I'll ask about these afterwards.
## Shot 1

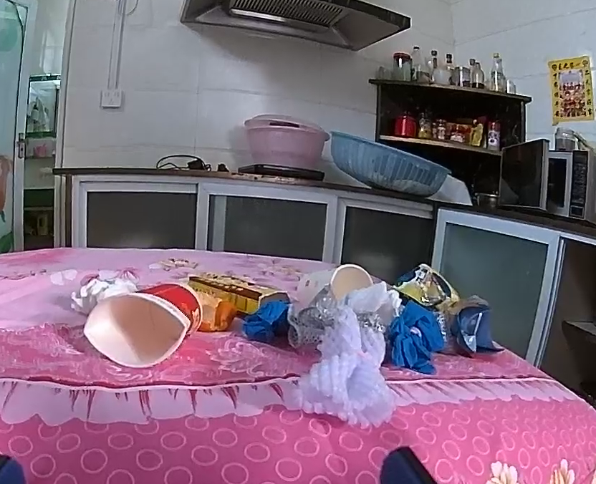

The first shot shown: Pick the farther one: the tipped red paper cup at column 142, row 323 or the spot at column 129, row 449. the tipped red paper cup at column 142, row 323
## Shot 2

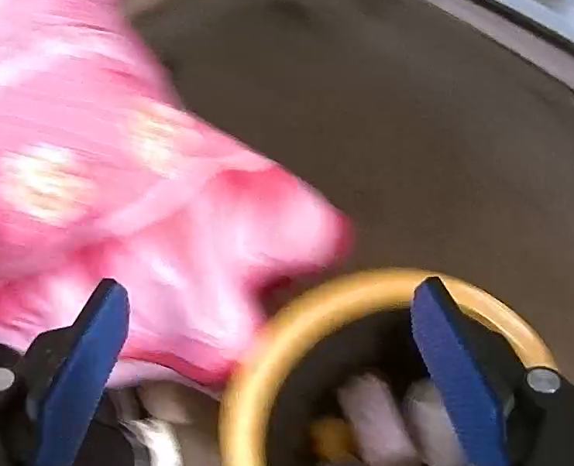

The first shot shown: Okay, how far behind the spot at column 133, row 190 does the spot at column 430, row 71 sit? ~34 inches
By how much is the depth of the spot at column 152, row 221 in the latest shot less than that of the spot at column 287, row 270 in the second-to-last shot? 21 inches
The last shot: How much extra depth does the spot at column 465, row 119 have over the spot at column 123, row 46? ~20 inches
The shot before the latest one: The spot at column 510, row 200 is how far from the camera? ~65 inches
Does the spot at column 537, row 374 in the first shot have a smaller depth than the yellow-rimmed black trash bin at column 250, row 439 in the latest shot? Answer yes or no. no
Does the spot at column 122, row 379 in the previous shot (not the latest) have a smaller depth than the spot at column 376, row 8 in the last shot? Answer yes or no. yes
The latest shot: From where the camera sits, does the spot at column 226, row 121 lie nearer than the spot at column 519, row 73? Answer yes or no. no
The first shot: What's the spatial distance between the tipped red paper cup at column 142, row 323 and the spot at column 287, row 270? ~20 inches
